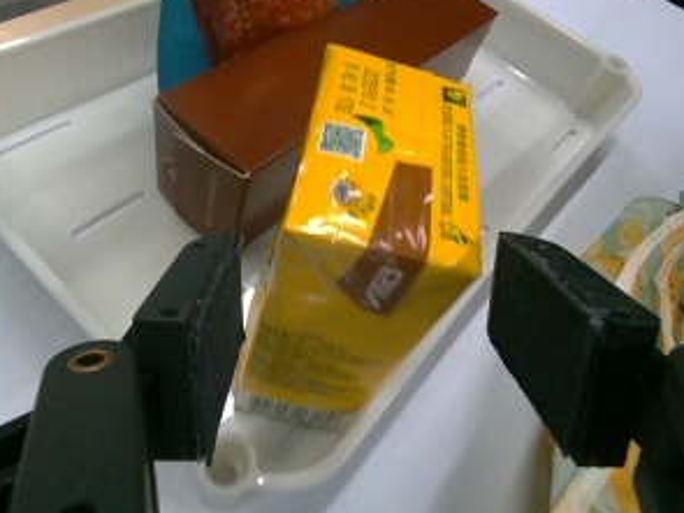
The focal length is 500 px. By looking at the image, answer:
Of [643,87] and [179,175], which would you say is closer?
[179,175]

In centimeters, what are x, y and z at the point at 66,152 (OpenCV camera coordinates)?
(-12.4, -4.7, 21.8)

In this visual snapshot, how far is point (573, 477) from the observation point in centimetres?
15.9

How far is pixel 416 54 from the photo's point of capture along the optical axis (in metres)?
0.228

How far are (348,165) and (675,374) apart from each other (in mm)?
66

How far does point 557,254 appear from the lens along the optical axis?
0.094m

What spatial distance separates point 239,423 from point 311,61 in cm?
14.4

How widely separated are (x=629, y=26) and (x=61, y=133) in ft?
1.433

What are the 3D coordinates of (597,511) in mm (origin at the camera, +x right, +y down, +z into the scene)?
(75, 76, 151)

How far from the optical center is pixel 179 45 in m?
0.212

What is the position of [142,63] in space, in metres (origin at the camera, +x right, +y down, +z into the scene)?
(-0.102, -0.098, 0.251)

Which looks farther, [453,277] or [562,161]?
[562,161]

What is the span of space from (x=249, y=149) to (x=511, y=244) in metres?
0.103

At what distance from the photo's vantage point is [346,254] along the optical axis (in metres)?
0.097

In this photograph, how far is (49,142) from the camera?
0.718 feet

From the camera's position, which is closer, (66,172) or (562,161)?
(66,172)

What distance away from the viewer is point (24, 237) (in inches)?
7.54

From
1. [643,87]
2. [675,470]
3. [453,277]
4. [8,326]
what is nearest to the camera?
[675,470]

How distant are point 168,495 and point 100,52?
0.195 meters

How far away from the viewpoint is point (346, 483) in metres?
0.175

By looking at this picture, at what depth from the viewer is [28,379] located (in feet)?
0.547

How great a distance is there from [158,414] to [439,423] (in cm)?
14.7

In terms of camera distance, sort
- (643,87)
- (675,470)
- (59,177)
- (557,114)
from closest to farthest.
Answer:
1. (675,470)
2. (59,177)
3. (557,114)
4. (643,87)
